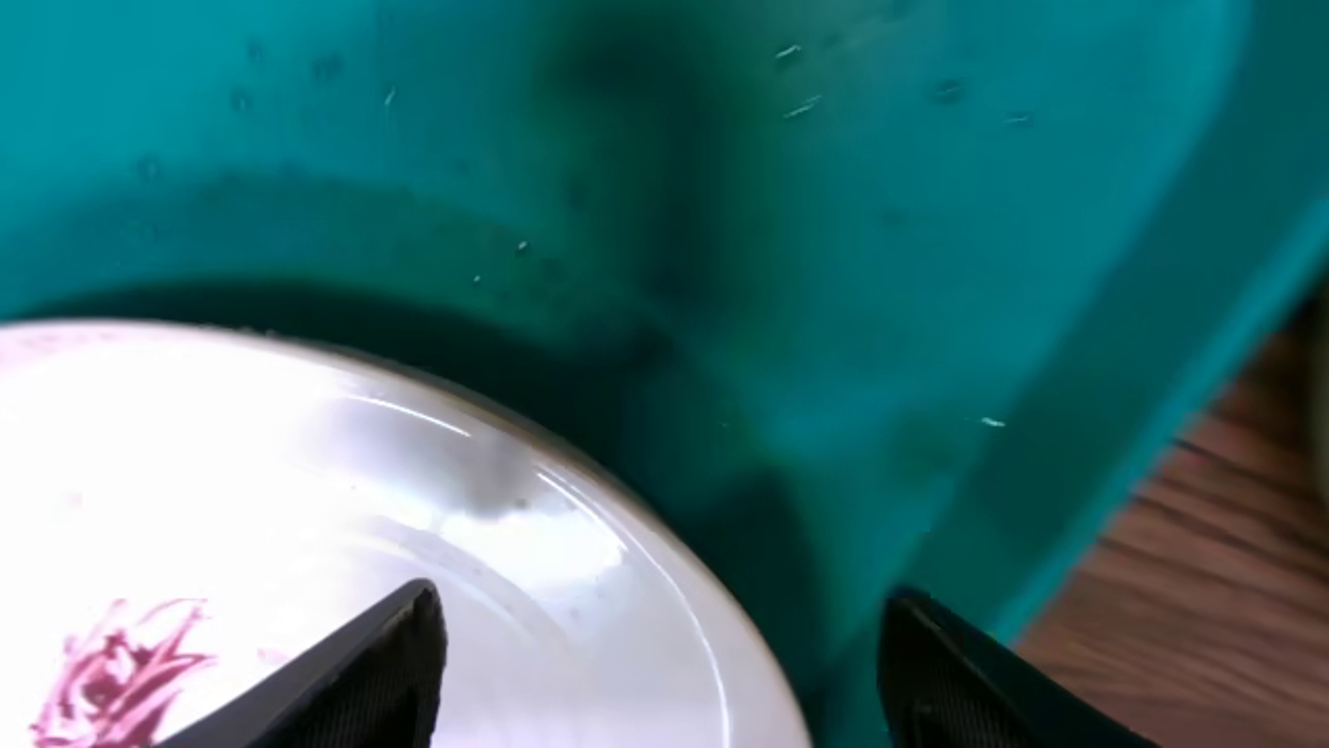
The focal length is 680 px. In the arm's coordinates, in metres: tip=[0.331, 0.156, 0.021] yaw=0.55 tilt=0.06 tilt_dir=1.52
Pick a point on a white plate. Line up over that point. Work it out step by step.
White plate: pixel (246, 478)
Going straight down, the gripper lands at: (655, 563)
Gap right in the image ≈ -0.065 m
Gap up in the image ≈ 0.013 m
Image right, in the arm's axes = (cos(yaw), sin(yaw)) = (cos(0.55), sin(0.55)) = (0.853, 0.523)
Image up, in the arm's axes = (-sin(yaw), cos(yaw)) = (-0.523, 0.853)
Move = gap right × image right + gap up × image up = -0.065 × (0.853, 0.523) + 0.013 × (-0.523, 0.853) = (-0.062, -0.023) m
Target = tip + move = (0.331, 0.156) + (-0.062, -0.023) = (0.269, 0.133) m
Distance to move = √((-0.062)² + (-0.023)²) = 0.066 m
Lined up before moving (within 0.02 m)? 0.066 ≥ 0.02, so no
